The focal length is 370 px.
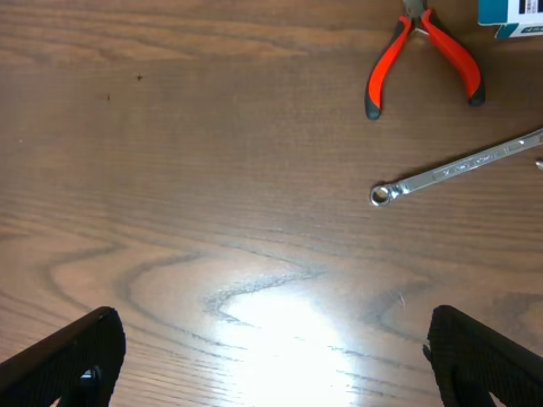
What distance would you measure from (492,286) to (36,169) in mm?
436

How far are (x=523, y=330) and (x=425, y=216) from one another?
4.27 inches

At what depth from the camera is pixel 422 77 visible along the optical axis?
0.28 meters

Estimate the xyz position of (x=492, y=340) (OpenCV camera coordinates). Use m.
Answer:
(0.044, 0.027, 0.073)

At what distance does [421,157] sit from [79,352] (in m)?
0.27

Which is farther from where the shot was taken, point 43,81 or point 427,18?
point 43,81

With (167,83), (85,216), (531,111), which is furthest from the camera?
(85,216)

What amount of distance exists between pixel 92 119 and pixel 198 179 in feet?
0.43

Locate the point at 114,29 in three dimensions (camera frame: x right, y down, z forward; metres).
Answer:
(-0.152, -0.169, 0.353)

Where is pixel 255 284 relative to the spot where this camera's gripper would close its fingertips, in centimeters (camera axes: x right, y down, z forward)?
(-1.4, 3.7, 22.8)

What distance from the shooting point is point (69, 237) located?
370 millimetres

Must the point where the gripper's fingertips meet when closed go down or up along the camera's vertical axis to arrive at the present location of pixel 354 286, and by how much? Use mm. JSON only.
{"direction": "down", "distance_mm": 34}

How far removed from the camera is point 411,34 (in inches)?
11.30

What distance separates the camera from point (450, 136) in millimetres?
281

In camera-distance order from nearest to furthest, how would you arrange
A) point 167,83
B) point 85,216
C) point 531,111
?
point 531,111
point 167,83
point 85,216

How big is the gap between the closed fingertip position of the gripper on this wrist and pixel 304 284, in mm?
222

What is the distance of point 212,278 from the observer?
333mm

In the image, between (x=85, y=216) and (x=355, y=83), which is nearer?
(x=355, y=83)

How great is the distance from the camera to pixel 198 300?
336 mm

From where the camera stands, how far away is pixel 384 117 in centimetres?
29.3

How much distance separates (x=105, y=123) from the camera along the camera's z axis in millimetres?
358

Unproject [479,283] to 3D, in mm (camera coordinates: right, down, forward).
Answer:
(158, 61, 279)

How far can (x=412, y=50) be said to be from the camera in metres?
0.29

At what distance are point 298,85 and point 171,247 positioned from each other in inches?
7.28

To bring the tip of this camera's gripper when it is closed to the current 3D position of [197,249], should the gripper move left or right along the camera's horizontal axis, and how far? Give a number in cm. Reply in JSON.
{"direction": "left", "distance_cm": 6.7}

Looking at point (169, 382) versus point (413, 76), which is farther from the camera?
point (169, 382)

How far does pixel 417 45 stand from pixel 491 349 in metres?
0.27
